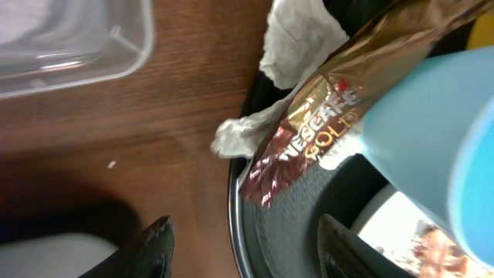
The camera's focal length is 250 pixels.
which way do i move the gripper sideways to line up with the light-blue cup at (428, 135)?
right
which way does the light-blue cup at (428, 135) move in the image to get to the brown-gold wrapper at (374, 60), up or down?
up
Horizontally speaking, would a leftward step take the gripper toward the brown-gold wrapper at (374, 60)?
nope
